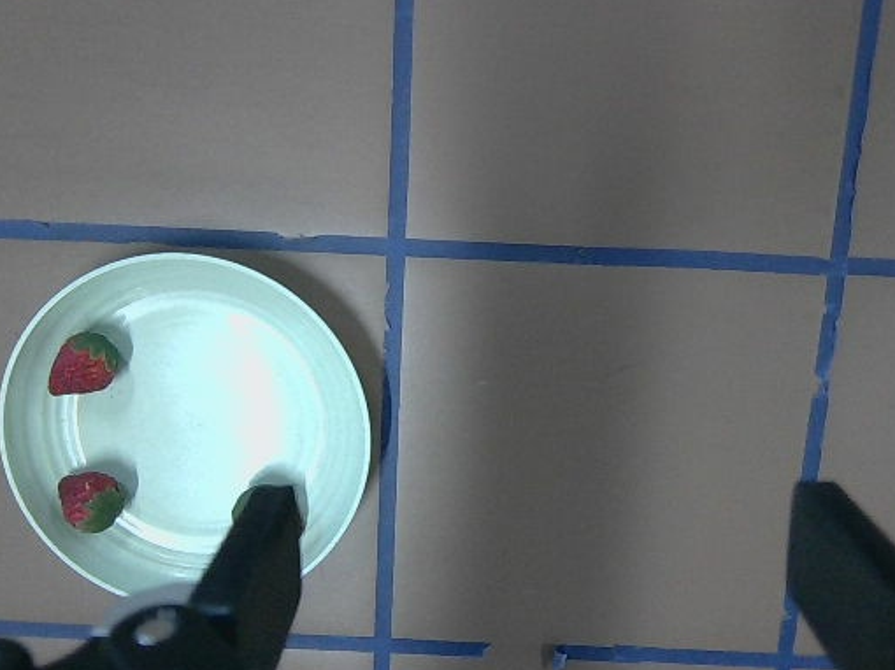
**Question:** Tell me whether the strawberry @ x=90, y=500 is left or right of the end effector.
**Answer:** left

**Question:** I need the approach-axis distance from the fingertips to the strawberry @ x=90, y=500. (Unit: centimeters) Number only.
**Answer:** 25.1

